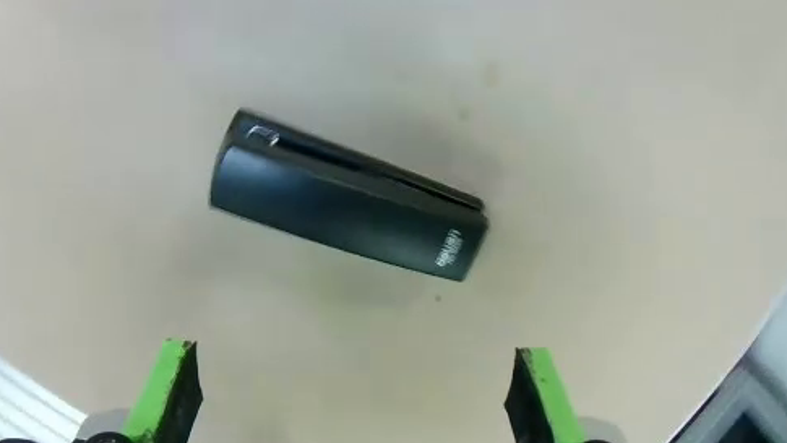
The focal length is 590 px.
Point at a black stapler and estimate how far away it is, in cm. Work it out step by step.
Position in the image: (283, 177)
Endpoints: (218, 154), (477, 248)
Size in the image = sqrt((477 - 218)^2 + (248 - 154)^2) = 276 px
Actual size: about 11.0 cm
Distance from the camera = focal length * actual size / size in the image = 590 * 11.0 / 276 = 23.5 cm
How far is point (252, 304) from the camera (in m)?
0.287
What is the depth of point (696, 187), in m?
0.249
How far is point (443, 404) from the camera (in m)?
0.291
